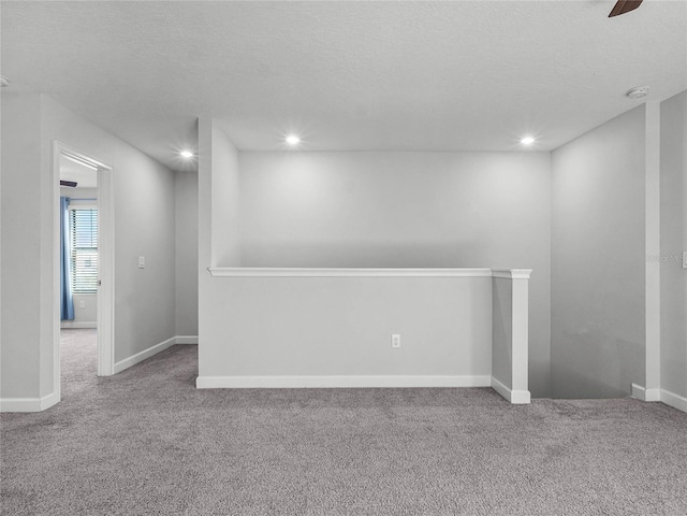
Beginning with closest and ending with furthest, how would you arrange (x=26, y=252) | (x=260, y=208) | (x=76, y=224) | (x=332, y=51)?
(x=332, y=51) < (x=26, y=252) < (x=260, y=208) < (x=76, y=224)

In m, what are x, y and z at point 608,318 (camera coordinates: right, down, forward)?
(2.33, 0.53, 3.52)

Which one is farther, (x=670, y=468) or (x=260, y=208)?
(x=260, y=208)

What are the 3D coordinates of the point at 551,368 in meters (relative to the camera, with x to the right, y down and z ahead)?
(2.34, 1.24, 4.50)

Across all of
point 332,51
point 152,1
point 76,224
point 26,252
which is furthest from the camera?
point 76,224

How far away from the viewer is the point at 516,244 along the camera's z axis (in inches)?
180

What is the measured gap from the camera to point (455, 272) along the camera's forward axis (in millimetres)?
3504

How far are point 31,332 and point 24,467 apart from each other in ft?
3.74

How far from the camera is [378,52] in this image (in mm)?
2348

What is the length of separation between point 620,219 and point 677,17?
174cm

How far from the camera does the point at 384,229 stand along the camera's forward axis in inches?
180

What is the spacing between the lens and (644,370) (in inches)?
121

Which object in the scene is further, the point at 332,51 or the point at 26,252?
the point at 26,252

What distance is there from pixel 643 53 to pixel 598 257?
6.13 ft

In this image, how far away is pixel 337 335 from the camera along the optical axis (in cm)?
350

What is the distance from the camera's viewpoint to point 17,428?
102 inches

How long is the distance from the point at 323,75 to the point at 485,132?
1952 mm

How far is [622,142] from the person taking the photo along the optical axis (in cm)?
334

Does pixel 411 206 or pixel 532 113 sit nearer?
pixel 532 113

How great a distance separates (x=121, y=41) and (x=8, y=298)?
203 cm

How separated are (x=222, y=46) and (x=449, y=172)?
118 inches

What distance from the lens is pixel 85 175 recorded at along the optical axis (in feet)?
19.6

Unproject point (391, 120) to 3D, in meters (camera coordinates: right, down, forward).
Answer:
(0.42, -1.22, 3.55)
